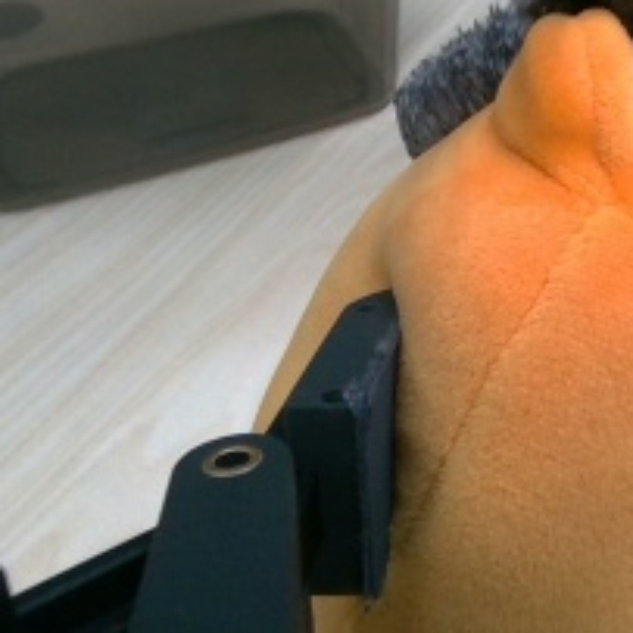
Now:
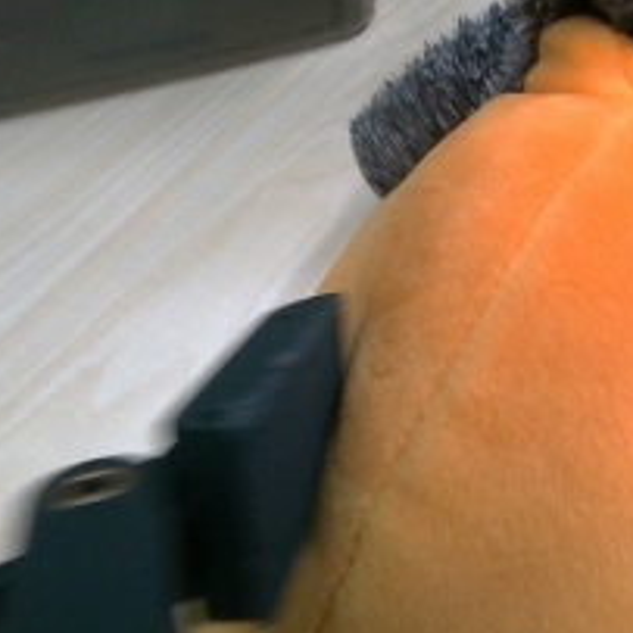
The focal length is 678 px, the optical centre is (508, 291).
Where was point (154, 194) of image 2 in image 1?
[198, 264]
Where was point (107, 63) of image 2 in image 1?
[157, 147]
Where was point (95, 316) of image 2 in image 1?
[146, 378]
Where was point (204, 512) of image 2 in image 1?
on the gripper
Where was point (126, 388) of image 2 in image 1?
[174, 443]
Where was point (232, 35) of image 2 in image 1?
[268, 116]
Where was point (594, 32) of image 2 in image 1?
moved
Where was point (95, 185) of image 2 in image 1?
[146, 257]
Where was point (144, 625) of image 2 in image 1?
on the gripper
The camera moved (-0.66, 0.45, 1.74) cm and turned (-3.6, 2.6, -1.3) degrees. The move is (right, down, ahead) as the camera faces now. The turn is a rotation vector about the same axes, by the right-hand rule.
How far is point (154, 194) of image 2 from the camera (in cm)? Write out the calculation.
Same point in image 1: (198, 264)
Lens distortion: small
Without the rotation = (198, 264) rotated by (3.6, -2.6, 1.3) degrees = (160, 212)
Parallax in y = 212 − 194 = 18 px
Pixels from centre = 212 − 291 = -79 px
Depth = (focal length × move down − pixels from centre × move ahead) / parallax = (678 × 0.45 − (-79) × 1.74) / 18 = (305.1 − (-137.46)) / 18 = 442.56 / 18 = 24.6 cm
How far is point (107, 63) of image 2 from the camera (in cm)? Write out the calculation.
Same point in image 1: (157, 147)
Lens distortion: small
Without the rotation = (157, 147) rotated by (3.6, -2.6, 1.3) degrees = (115, 89)
Parallax in y = 89 − 63 = 26 px
Pixels from centre = 89 − 291 = -202 px
Depth = (focal length × move down − pixels from centre × move ahead) / parallax = (678 × 0.45 − (-202) × 1.74) / 26 = (305.1 − (-351.48)) / 26 = 656.58 / 26 = 25.3 cm
